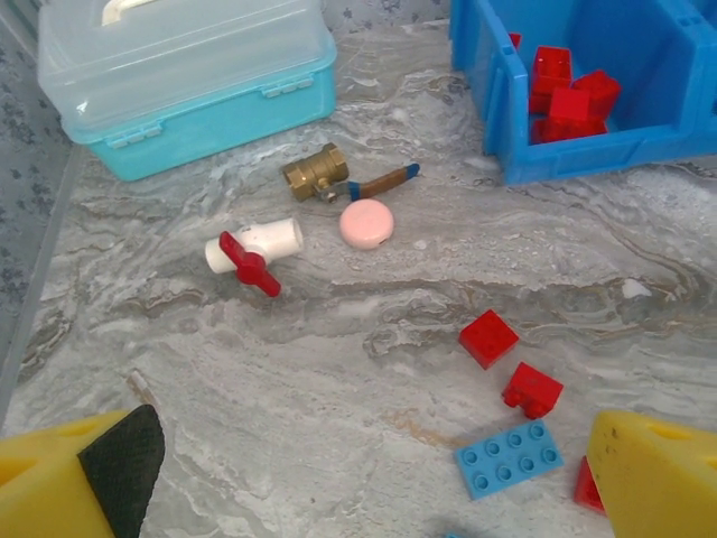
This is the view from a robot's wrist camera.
> If a plan requires the light blue eight-stud lego at pixel column 508, row 457 to be right of the gripper in the camera view, is that requirement met?
yes
> Suppose the picture is mirrored left-to-right. Is the red handle then to the left or right of the pink disc?
right
> A vertical line sweeps across the photo from right to left. Which does it reach last, the light blue eight-stud lego at pixel column 508, row 457 or the red handle?
the red handle
> In pixel coordinates with the origin at the top-left and y increasing downward, which has the smaller y value: the light blue eight-stud lego at pixel column 508, row 457 or the pink disc?
the pink disc
